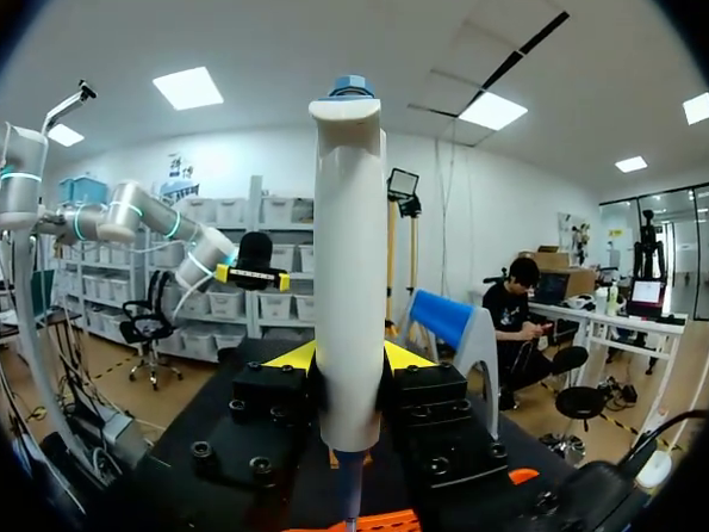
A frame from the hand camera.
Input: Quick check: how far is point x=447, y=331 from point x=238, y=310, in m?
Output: 2.040 m
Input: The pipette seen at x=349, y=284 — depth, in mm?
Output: 76 mm
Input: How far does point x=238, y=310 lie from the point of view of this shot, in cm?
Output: 203.7 cm
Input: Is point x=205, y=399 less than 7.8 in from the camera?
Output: no
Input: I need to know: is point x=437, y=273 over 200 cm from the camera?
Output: yes
